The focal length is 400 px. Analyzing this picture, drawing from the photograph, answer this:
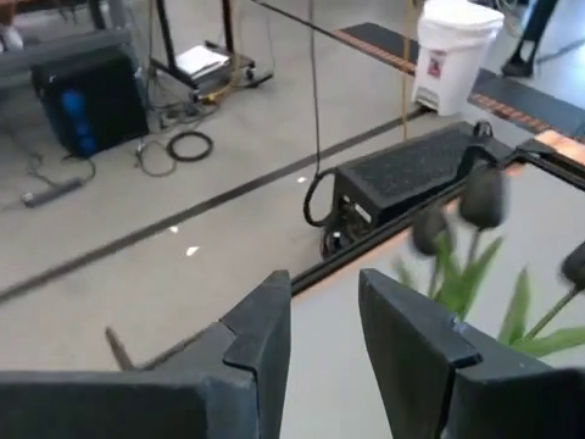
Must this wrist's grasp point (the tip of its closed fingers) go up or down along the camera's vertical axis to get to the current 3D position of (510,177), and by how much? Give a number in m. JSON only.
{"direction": "up", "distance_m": 0.106}

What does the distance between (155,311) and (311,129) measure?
146.7cm

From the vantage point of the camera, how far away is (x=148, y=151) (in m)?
2.301

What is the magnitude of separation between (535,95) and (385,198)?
2.255 metres

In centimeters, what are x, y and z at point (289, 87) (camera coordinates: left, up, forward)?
(2.4, 96.4, 288.8)

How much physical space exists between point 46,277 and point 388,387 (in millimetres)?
1916

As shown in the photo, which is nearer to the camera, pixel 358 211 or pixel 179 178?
pixel 358 211

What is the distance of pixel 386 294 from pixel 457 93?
2.741 metres

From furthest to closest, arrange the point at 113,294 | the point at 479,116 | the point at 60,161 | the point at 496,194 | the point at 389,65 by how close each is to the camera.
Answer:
the point at 389,65
the point at 479,116
the point at 60,161
the point at 113,294
the point at 496,194

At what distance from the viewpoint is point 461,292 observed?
312 millimetres

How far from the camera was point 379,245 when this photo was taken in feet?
2.235

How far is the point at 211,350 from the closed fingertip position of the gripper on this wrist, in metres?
0.052

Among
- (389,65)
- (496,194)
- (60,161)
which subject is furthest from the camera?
(389,65)

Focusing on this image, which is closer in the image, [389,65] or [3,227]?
[3,227]

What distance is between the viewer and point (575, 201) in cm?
75.5

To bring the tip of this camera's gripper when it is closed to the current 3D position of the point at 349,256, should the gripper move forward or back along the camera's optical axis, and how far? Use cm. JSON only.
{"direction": "forward", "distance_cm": 53.9}

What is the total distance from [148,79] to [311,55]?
52.77 inches

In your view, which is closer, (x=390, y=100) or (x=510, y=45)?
(x=390, y=100)

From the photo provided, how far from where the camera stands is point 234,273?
65.84 inches

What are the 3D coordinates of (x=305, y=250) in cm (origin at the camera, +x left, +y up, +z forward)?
(-5.6, -13.9, 176.3)

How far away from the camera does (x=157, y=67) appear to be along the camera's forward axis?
2845mm

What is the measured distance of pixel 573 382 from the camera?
3.8 cm

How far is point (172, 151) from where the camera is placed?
7.496 feet

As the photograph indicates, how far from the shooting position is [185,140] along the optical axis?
238.1cm

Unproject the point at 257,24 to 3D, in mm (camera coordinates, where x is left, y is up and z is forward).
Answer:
(334, 1855, 3764)

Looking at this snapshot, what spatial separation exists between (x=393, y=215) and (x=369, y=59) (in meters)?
2.456

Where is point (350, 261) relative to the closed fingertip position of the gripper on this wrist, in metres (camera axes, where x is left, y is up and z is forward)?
(-0.087, -0.049, 0.543)
